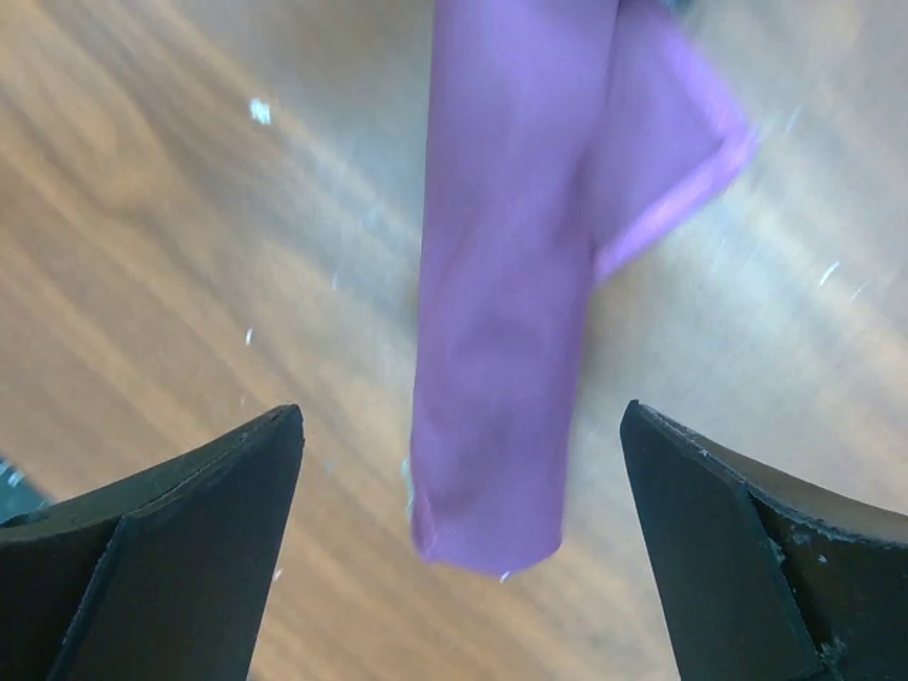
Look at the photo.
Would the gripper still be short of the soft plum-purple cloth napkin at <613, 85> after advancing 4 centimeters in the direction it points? yes
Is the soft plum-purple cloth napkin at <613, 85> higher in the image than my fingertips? Yes.
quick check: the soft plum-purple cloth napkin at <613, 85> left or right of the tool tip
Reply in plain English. Relative to the gripper, the soft plum-purple cloth napkin at <613, 85> is on the right.
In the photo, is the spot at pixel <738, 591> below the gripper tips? Yes.
